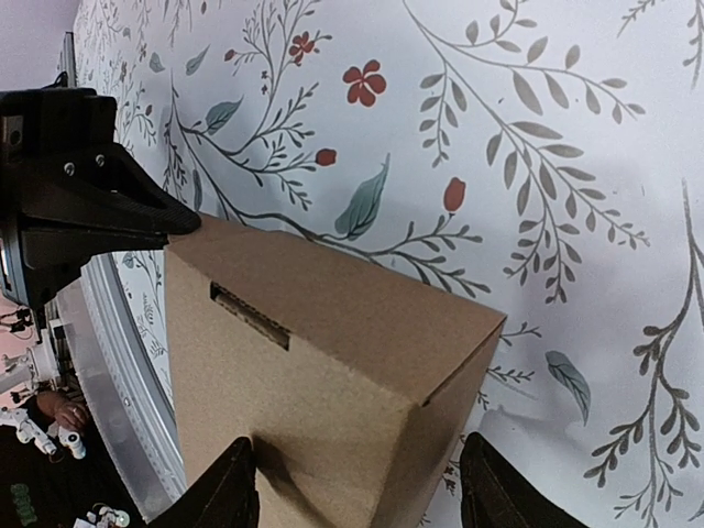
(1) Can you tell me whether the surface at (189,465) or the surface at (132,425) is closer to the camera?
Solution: surface at (189,465)
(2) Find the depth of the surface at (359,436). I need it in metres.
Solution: 0.067
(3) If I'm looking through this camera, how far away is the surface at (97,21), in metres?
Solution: 0.304
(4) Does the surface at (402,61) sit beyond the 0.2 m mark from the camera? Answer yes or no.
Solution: no
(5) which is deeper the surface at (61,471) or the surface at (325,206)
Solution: surface at (61,471)
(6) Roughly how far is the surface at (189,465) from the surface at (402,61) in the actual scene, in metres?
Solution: 0.166
